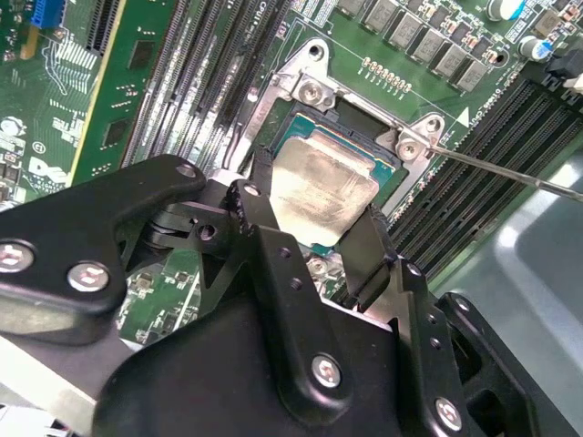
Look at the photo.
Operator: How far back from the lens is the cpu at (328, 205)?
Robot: 14.8 cm
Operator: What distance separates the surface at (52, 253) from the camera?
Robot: 6.0 cm
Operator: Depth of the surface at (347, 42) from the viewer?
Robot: 13.0 cm
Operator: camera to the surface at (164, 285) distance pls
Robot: 19.1 cm
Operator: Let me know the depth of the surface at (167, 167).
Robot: 10.1 cm
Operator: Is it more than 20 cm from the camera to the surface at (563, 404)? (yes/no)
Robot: no
